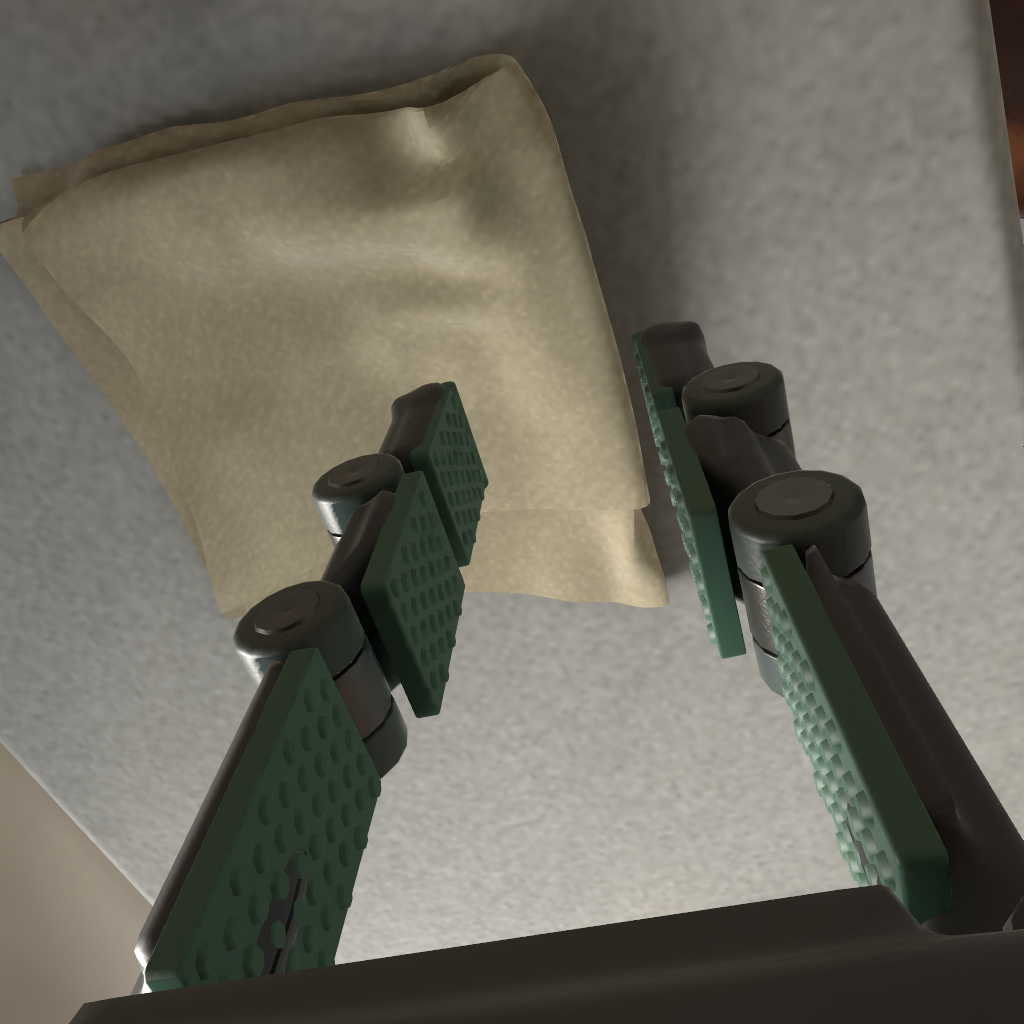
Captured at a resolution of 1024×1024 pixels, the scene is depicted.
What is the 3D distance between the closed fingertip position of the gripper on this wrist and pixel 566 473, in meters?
0.086

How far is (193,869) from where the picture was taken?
0.086 meters

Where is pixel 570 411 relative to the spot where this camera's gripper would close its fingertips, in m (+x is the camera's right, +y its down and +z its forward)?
(0.007, -0.016, 0.073)

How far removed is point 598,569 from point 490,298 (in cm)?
9.3

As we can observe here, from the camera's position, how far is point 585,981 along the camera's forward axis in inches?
1.95

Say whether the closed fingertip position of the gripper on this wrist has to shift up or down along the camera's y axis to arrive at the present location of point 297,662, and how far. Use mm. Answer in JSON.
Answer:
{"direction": "down", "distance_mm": 29}

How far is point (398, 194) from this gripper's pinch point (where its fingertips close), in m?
0.079

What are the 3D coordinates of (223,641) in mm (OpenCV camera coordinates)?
(-98, 44, 313)

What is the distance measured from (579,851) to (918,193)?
0.256 m

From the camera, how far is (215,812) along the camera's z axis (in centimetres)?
9.2

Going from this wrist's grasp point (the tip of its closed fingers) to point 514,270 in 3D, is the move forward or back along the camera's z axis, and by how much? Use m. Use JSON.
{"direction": "forward", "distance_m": 0.048}

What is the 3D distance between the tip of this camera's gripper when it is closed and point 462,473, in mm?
19

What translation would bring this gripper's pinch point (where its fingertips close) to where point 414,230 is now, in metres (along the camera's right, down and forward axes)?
(-0.030, -0.054, 0.041)

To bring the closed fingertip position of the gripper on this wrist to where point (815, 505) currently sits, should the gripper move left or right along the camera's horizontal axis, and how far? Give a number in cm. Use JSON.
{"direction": "right", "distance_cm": 2.7}

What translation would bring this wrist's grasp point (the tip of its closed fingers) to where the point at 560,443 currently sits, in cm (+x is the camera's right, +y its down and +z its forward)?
(0.5, -0.8, 8.1)

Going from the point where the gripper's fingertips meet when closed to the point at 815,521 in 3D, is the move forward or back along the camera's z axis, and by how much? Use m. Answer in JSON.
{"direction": "back", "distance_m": 0.066}

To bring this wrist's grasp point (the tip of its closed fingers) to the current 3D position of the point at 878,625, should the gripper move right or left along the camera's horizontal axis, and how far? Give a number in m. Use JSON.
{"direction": "right", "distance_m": 0.031}

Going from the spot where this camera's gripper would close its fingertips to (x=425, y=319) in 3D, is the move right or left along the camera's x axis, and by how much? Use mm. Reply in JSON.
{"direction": "left", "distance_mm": 30}

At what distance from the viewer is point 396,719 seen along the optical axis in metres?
0.128

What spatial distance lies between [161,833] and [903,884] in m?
0.362
